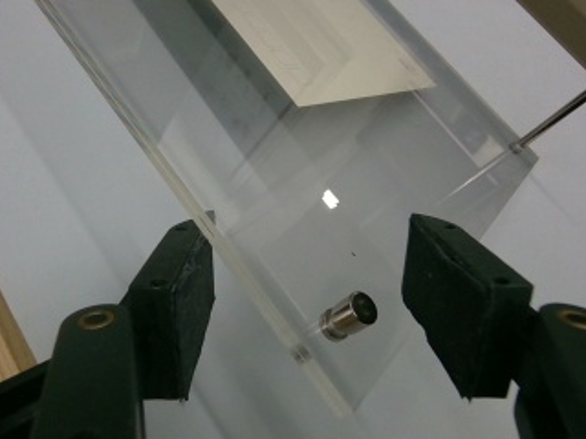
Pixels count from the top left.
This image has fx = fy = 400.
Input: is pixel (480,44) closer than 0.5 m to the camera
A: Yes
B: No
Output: A
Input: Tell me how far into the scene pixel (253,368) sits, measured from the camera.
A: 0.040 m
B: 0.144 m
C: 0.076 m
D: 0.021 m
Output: B
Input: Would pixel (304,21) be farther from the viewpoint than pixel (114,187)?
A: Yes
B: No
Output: A
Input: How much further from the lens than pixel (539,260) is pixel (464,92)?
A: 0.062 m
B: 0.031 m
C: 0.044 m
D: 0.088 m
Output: A
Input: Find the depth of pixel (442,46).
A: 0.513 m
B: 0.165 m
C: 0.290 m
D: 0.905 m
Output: C
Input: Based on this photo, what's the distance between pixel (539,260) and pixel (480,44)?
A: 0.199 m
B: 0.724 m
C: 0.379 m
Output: A
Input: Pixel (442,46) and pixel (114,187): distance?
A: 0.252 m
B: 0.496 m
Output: A
